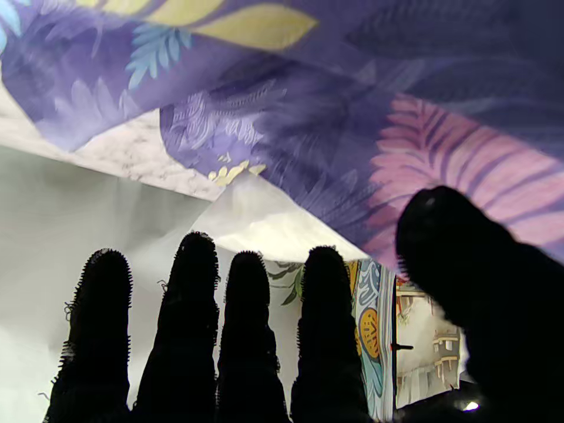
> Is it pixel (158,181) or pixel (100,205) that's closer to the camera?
Pixel (158,181)
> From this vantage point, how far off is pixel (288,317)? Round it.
Approx. 99 centimetres
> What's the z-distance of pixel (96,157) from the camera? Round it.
Approx. 38 centimetres
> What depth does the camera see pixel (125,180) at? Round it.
Approx. 61 centimetres
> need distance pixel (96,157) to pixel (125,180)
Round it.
Approx. 24 centimetres
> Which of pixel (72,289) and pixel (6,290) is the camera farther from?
Pixel (72,289)
